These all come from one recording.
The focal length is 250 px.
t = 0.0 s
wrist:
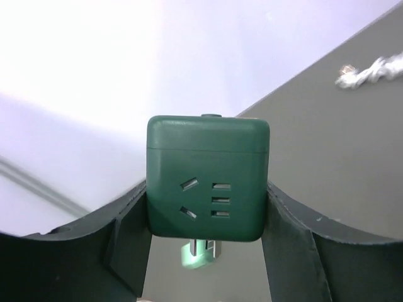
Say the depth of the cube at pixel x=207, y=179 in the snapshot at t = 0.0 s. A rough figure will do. approx. 11 centimetres
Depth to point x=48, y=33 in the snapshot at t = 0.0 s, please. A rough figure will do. approx. 52 centimetres
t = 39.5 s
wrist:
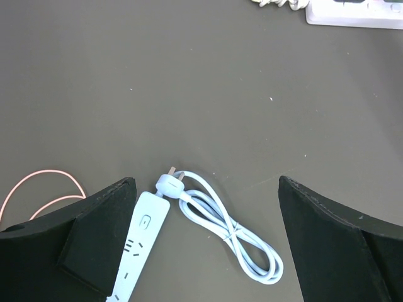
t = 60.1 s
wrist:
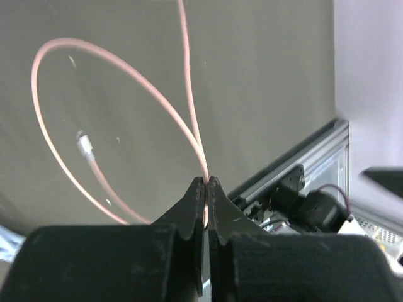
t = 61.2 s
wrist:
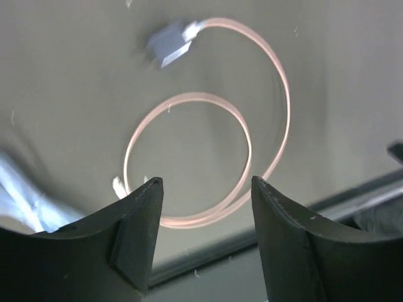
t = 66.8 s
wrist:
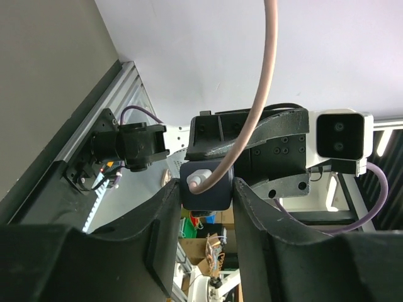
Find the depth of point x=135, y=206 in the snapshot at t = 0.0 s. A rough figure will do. approx. 10 centimetres
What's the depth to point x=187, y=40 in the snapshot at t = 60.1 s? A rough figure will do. approx. 33 centimetres
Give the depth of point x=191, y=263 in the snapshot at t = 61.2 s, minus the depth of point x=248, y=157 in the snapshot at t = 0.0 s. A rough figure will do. 24 centimetres
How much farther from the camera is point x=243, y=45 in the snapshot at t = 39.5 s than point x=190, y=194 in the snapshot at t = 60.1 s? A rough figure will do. 31 centimetres
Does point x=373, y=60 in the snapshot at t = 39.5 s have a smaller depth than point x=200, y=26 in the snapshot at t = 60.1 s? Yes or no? no
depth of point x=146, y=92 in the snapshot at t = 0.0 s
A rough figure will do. approx. 62 centimetres
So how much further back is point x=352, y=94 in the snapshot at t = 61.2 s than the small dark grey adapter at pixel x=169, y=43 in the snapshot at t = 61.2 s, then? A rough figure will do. approx. 8 centimetres
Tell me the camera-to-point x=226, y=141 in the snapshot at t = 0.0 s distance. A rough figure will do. approx. 11 centimetres
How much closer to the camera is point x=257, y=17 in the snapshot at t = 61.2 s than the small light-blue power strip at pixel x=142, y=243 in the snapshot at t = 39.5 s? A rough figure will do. 6 centimetres
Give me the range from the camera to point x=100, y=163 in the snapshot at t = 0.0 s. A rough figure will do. approx. 73 centimetres
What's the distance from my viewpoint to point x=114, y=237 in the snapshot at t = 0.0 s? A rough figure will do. approx. 8 centimetres
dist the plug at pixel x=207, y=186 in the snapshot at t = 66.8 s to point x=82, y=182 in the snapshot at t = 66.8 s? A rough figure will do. approx. 39 centimetres
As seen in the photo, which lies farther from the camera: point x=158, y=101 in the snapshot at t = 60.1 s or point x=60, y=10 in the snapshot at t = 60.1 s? point x=158, y=101 in the snapshot at t = 60.1 s
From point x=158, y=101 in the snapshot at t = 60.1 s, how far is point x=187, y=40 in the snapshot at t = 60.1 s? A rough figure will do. approx. 9 centimetres
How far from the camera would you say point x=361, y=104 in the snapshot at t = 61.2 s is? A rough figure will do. approx. 33 centimetres
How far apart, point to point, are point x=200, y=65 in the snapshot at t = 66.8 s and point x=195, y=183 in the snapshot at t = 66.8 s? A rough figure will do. approx. 60 centimetres
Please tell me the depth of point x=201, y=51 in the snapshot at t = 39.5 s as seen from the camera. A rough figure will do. approx. 42 centimetres
